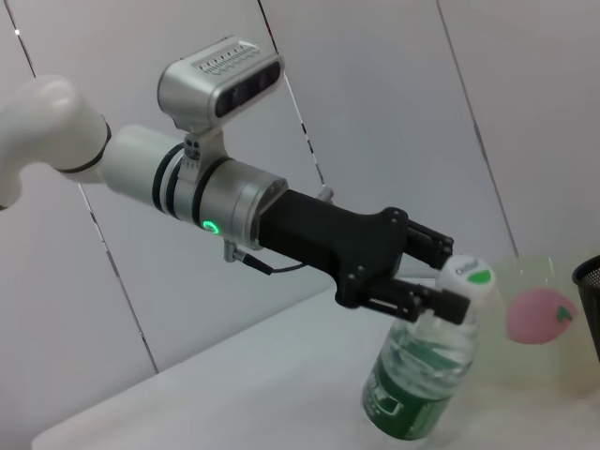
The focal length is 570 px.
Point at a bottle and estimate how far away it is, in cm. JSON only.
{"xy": [424, 363], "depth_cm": 38.8}
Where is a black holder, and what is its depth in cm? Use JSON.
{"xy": [586, 276], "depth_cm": 40.2}
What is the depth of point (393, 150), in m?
0.87
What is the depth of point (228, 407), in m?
0.68
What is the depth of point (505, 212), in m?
0.73
